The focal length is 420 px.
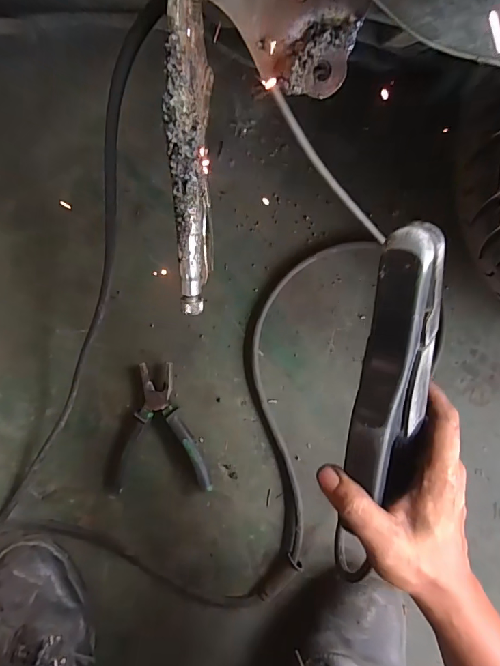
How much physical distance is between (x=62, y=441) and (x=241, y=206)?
390 mm

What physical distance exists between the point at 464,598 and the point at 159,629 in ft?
1.35

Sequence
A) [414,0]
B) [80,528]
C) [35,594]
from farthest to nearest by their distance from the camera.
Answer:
[80,528] > [35,594] > [414,0]

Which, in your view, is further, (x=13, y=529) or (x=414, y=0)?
(x=13, y=529)

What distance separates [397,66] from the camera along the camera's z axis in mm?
512

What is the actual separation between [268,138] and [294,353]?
0.28m

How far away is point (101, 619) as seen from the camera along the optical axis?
54.1 centimetres

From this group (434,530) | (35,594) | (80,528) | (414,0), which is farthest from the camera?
(80,528)

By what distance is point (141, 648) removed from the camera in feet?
1.76

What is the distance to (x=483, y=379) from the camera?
1.634 ft

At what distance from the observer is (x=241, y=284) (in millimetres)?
538

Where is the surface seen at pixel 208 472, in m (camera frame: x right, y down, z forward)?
(-0.052, 0.175, 0.525)

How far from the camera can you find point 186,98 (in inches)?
10.07

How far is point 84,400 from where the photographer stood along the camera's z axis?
1.811 ft

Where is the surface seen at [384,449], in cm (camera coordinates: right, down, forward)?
(8.3, 7.2, 25.9)

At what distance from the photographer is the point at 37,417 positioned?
566 millimetres

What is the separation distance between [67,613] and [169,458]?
0.20 metres

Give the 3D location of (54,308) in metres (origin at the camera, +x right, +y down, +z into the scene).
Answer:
(-0.265, -0.034, 0.568)

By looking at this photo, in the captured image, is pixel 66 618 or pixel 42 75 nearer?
pixel 66 618

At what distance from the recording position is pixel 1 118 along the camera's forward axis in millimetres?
579

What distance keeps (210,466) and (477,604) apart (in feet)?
1.05

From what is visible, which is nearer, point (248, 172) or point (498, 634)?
point (498, 634)

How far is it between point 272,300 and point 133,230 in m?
0.20
